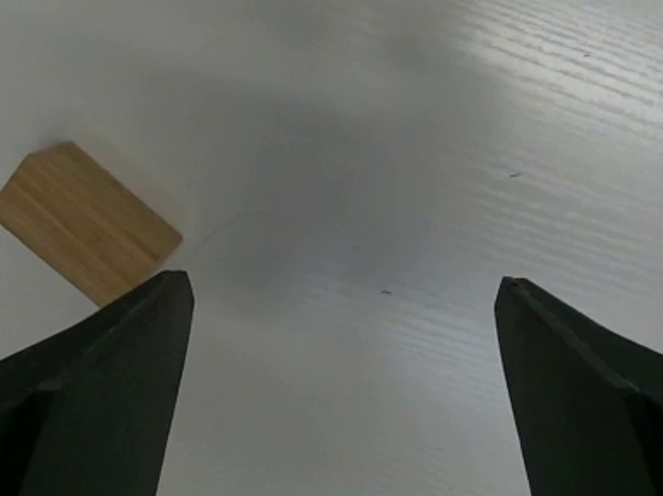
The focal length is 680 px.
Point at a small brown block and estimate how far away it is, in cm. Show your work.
Location: (60, 205)
Endpoints: (48, 262), (118, 182)
Size in pixels = √((118 − 48)² + (262 − 182)²) = 106 px
Real size ≈ 3.8 cm
Depth = focal length × real size / size in pixels = 680 × 3.8 / 106 = 24.4 cm
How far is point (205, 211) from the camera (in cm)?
26.3
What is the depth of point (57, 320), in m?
0.282
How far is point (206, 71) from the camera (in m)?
0.249
